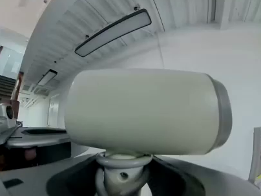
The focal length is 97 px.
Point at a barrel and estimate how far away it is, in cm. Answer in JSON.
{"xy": [141, 111], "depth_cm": 5.7}
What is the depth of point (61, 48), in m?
1.486
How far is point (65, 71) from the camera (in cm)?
229.8
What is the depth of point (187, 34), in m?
1.105
